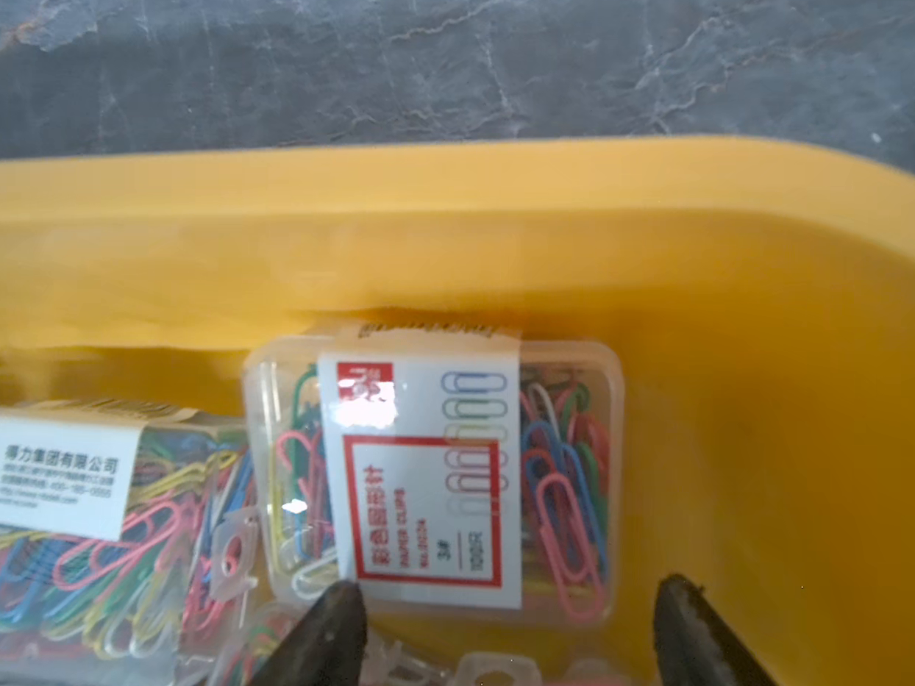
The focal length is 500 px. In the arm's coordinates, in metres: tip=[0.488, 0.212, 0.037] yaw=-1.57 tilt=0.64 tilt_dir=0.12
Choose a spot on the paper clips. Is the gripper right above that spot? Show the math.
Paper clips: at (429, 476)
Spot straight below the gripper: (513, 602)
Gap right in the image ≈ -0.016 m
Gap up in the image ≈ 0.022 m
Image right, in the arm's axes = (cos(yaw), sin(yaw)) = (cos(-1.57), sin(-1.57)) = (0.001, -1.000)
Image up, in the arm's axes = (-sin(yaw), cos(yaw)) = (1.000, 0.001)
Move = gap right × image right + gap up × image up = -0.016 × (0.001, -1.000) + 0.022 × (1.000, 0.001) = (0.022, 0.016) m
New position = tip + move = (0.488, 0.212) + (0.022, 0.016) = (0.510, 0.228) m
Distance to move = √(0.022² + 0.016²) = 0.027 m
Lined up (within 0.02 m)? 0.027 ≥ 0.02, so no
